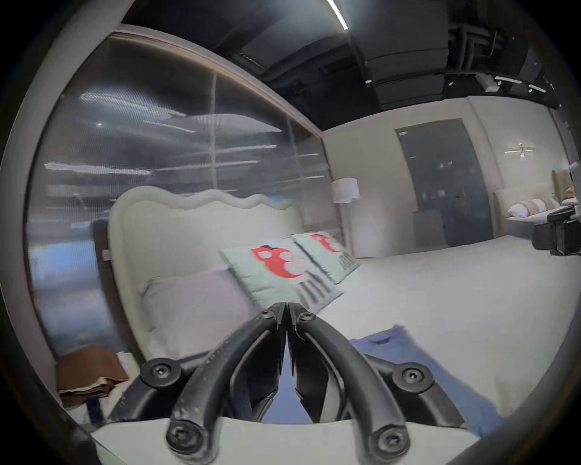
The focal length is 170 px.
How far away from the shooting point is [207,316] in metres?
0.471

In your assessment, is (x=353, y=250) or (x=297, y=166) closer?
(x=297, y=166)

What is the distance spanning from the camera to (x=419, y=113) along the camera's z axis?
6.545ft

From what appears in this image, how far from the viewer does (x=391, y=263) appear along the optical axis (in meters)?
1.044

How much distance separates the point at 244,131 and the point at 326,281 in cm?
138.4

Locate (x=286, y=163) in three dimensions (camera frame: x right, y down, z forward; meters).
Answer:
(-0.047, -0.759, 1.805)

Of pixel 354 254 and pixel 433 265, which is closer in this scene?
pixel 433 265

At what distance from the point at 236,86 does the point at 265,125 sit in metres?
0.555

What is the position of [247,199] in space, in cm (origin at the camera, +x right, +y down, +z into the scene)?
(-29.8, -22.6, 115.9)

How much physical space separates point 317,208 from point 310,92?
2.747 meters

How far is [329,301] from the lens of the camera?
663mm

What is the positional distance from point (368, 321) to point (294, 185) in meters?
1.607

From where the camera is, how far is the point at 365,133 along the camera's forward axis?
8.600 feet

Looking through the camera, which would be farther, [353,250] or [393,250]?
[353,250]

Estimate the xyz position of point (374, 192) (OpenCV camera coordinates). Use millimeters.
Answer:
(1410, -663, 2657)

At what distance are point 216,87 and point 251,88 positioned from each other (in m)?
0.622

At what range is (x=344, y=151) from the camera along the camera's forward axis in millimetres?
2881

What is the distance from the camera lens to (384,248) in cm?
260.7

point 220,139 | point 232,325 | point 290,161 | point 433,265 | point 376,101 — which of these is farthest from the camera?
point 376,101

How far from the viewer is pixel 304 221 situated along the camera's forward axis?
1744 millimetres

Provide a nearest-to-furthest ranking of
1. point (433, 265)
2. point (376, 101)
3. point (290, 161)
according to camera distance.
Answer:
1. point (433, 265)
2. point (290, 161)
3. point (376, 101)

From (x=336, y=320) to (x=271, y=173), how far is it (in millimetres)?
1360

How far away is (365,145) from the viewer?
104.17 inches
